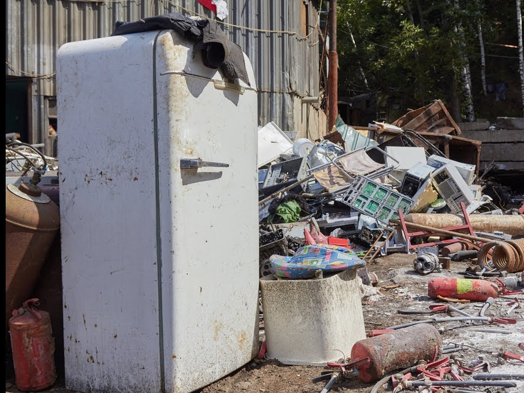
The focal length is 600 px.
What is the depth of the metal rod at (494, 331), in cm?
508.8
